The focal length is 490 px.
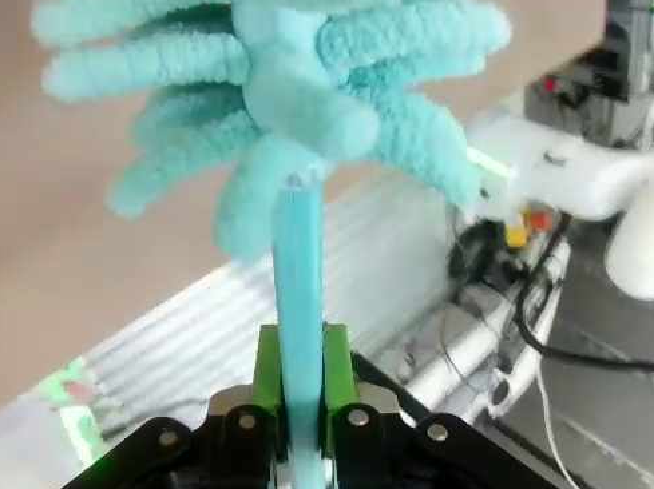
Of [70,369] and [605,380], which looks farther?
[605,380]

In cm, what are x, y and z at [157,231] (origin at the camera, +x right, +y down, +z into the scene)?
(-11.9, -0.9, 32.5)

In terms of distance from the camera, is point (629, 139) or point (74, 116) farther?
point (629, 139)

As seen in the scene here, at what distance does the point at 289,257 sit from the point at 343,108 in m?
0.034

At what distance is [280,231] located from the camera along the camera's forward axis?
95mm

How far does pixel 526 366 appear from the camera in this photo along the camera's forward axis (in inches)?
47.95

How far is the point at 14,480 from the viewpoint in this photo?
37.6 cm

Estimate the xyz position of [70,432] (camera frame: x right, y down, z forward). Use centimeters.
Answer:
(-27.9, 21.0, 45.4)

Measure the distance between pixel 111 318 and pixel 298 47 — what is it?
0.306 m

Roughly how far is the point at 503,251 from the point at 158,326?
0.695m

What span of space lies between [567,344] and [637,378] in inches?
20.98

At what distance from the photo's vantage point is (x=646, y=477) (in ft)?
6.734

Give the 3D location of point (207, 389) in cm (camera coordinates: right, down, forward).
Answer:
(-15.9, 19.7, 62.3)

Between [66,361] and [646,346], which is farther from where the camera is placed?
[646,346]

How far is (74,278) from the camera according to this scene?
297mm

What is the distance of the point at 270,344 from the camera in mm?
128

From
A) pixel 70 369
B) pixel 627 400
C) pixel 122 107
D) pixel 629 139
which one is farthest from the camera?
pixel 627 400

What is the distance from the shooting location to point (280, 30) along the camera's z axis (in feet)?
0.261

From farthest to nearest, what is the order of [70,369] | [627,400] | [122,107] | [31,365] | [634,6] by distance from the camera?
1. [627,400]
2. [634,6]
3. [70,369]
4. [31,365]
5. [122,107]

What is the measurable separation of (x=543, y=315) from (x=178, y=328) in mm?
897

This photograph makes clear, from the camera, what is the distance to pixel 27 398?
1.469 feet

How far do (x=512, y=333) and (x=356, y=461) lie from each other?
100.1cm

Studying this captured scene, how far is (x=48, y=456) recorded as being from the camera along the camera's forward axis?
1.327 feet
